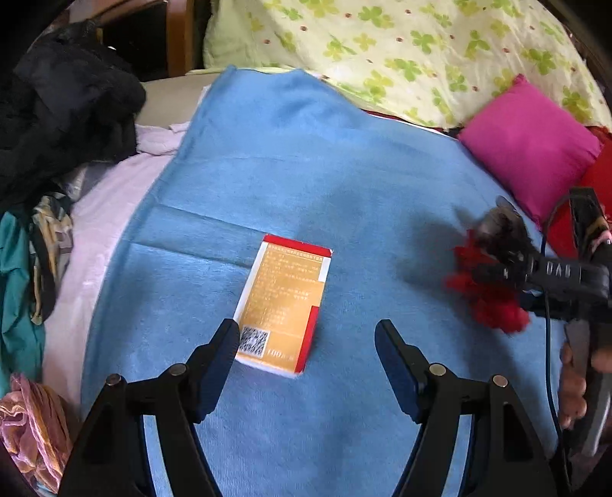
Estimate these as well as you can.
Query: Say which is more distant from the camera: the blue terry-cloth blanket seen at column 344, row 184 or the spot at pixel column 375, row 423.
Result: blue terry-cloth blanket seen at column 344, row 184
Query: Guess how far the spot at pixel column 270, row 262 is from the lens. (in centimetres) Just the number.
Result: 14.6
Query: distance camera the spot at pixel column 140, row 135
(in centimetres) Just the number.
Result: 32.8
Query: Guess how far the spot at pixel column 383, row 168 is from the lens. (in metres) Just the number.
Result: 0.323
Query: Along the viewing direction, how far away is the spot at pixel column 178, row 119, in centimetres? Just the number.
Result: 34.7
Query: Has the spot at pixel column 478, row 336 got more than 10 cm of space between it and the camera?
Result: yes
